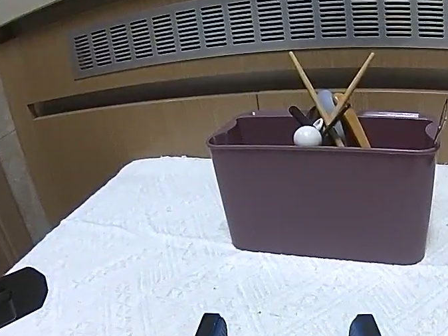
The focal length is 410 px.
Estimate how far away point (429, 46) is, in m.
0.421
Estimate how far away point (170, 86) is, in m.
0.547
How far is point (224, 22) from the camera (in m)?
0.468
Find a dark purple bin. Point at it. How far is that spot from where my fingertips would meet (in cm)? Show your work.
Where the fingertips would meet: at (288, 332), depth: about 12.9 cm
Dark purple bin: at (322, 202), depth: about 33.0 cm
Ahead = object depth - fingertip depth = 33.0 - 12.9 = 20.1 cm
Right of the fingertips: about 2.9 cm
Down from the fingertips: about -5.0 cm
Straight-line distance = sqrt(ahead^2 + right^2 + down^2) = sqrt(20.1^2 + 2.9^2 + (-5.0)^2) = 20.9 cm
